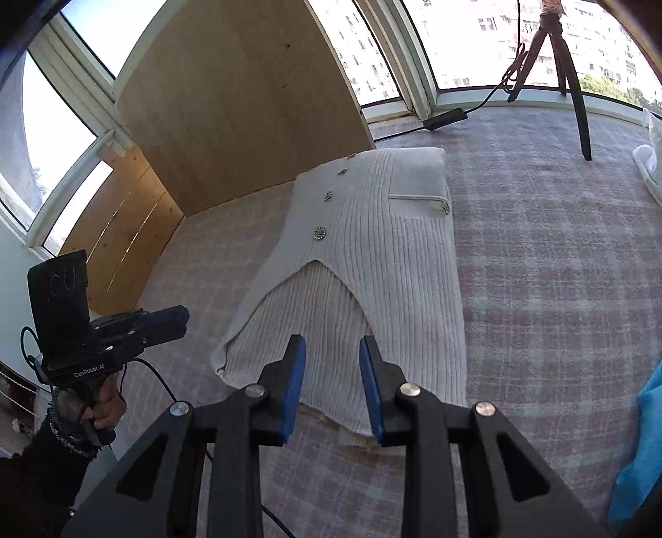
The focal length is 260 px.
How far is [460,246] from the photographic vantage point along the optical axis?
0.635ft

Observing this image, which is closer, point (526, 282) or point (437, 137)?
point (526, 282)

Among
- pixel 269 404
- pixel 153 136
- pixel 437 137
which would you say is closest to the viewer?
pixel 269 404

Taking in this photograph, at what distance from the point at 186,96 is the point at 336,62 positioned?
0.279 metres

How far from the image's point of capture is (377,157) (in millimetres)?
233

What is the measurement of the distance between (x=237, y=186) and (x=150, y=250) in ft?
0.958

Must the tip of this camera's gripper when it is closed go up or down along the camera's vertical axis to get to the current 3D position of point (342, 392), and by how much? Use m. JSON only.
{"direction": "down", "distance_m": 0.041}

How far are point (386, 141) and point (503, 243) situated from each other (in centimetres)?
24.9

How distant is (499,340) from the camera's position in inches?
5.61

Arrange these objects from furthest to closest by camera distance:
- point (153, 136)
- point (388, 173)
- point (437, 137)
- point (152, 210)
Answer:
point (152, 210) > point (153, 136) > point (437, 137) > point (388, 173)

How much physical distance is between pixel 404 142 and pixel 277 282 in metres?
0.271

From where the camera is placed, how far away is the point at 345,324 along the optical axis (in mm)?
174

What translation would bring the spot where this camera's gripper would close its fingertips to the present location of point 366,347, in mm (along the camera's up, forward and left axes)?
(5, -18, -15)

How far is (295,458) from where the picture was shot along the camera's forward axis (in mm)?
161

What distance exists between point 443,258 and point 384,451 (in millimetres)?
142

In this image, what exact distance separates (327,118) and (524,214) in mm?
273

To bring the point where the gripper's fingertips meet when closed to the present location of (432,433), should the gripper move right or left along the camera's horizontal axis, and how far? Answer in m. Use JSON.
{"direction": "right", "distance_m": 0.028}

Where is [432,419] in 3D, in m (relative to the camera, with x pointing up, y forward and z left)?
(-0.044, 0.065, -0.031)

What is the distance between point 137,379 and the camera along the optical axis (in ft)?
1.033

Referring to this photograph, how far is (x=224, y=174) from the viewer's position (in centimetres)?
43.3

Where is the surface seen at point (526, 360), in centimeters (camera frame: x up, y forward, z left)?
(-5.6, 12.6, -12.9)

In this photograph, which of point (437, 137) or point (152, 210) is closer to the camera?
point (437, 137)

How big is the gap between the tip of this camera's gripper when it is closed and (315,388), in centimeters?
6.5

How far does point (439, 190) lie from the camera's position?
0.631ft

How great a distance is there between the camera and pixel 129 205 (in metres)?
0.452

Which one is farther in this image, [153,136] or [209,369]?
[153,136]

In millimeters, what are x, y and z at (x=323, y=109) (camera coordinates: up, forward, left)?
(226, 293, 11)
